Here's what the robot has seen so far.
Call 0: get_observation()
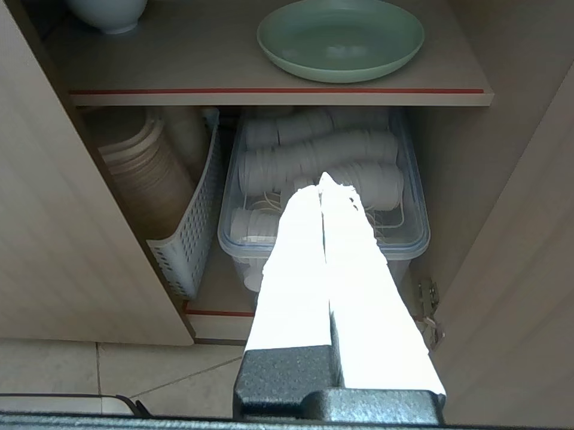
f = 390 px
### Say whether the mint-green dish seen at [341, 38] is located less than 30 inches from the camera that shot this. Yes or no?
Yes.

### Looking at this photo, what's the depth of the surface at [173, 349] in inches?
30.2

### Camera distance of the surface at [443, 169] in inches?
22.5

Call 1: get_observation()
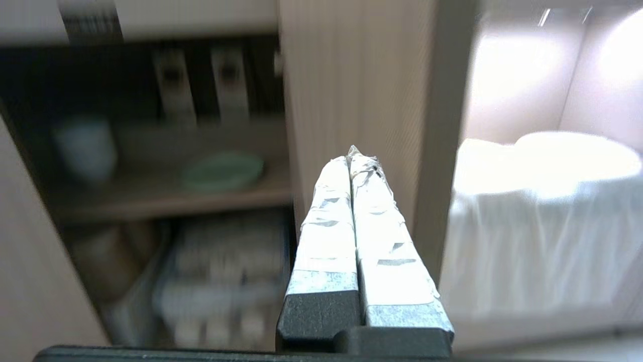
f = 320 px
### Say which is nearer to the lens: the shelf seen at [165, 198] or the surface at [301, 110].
surface at [301, 110]

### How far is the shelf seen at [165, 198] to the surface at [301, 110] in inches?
16.7

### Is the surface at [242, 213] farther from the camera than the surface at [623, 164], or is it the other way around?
surface at [242, 213]

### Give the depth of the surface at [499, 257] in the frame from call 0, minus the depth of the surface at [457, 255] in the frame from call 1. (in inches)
-10.9

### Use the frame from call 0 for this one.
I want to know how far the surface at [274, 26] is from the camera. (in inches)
19.9

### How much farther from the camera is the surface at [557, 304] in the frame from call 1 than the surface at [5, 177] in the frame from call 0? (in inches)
15.6

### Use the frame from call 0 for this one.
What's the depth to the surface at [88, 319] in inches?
25.6

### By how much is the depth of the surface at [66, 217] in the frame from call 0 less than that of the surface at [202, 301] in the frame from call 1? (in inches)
10.1

